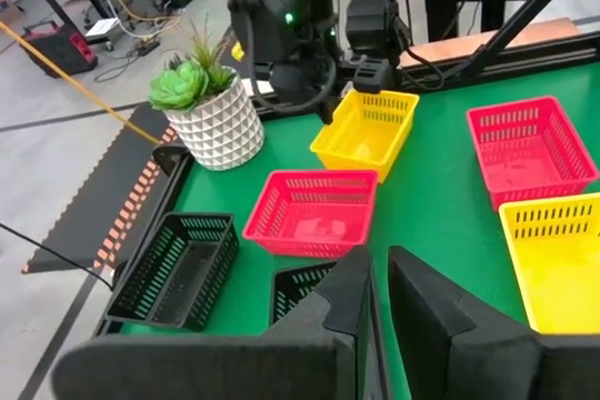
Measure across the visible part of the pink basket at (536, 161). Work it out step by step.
Actual span: about 12.3 cm
Edges: (479, 160), (580, 140)
Apparent span = sqrt((580 - 479)^2 + (160 - 140)^2) = 103 px
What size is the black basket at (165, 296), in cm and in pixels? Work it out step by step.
Actual span: about 15.2 cm
Edges: (153, 325), (201, 214)
Apparent span = sqrt((201 - 153)^2 + (325 - 214)^2) = 121 px
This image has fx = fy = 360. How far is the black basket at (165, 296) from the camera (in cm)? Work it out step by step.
Depth = focal length * actual span / apparent span = 360 * 15.2 / 121 = 45.2 cm
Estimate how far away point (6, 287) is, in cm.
190.7
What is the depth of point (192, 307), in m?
0.398
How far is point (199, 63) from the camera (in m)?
0.548
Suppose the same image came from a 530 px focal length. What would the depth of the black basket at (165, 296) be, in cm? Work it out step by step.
Depth = focal length * actual span / apparent span = 530 * 15.2 / 121 = 66.6 cm
